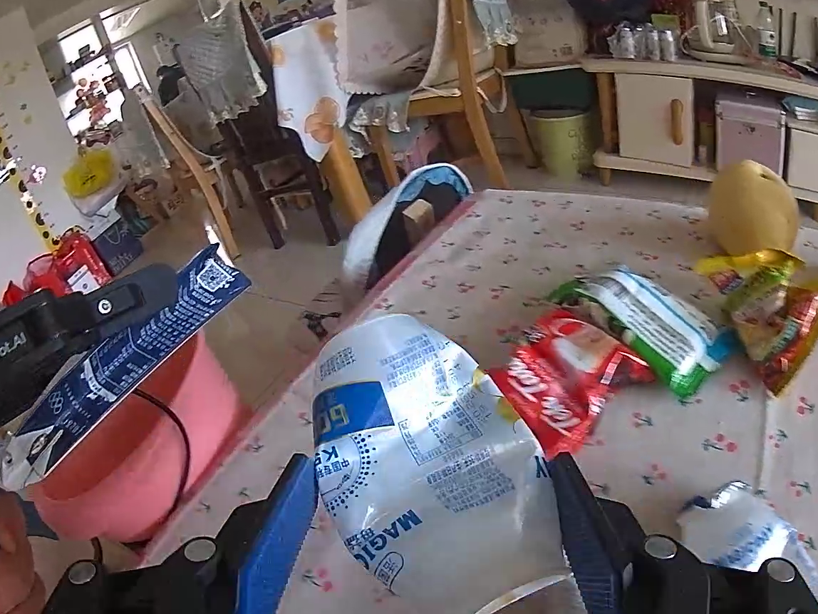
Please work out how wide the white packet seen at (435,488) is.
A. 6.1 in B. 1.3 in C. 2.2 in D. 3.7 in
C
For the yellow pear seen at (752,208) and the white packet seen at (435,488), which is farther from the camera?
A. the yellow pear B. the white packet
A
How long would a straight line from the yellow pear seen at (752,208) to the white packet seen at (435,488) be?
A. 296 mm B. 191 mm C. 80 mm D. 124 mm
A
